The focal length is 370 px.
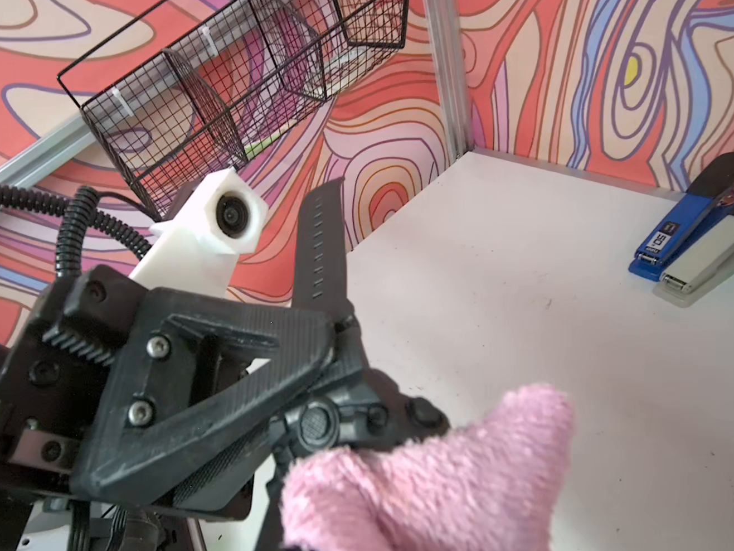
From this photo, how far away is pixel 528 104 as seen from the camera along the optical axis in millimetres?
663

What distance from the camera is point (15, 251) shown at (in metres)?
0.417

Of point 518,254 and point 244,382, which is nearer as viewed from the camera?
point 244,382

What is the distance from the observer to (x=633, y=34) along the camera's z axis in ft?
1.687

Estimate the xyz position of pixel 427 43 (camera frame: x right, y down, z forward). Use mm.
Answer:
(96, -369, 682)

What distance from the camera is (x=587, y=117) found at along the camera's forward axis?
1.998 ft

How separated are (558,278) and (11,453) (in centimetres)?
55.4

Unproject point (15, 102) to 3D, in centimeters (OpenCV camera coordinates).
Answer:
(-39.6, -18.2, 36.7)

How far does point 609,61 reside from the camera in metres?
0.547

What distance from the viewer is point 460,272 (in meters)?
0.583

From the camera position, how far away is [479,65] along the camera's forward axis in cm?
68.9

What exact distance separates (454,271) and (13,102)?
593mm

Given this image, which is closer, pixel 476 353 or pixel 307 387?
pixel 307 387

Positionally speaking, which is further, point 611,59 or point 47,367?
point 611,59

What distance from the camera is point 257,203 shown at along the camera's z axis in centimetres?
18.8

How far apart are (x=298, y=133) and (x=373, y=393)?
1.882 ft

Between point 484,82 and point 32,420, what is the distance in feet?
2.484
